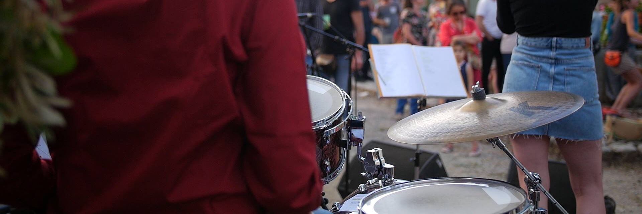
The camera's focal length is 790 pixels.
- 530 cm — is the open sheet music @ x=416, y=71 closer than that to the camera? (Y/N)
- Y.
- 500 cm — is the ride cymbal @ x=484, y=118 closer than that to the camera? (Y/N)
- Y.
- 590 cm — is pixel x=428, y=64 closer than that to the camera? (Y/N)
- Y.
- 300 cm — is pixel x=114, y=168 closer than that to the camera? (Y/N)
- Y.
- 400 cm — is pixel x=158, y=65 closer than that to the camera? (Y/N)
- Y.
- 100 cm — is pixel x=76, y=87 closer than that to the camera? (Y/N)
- N.
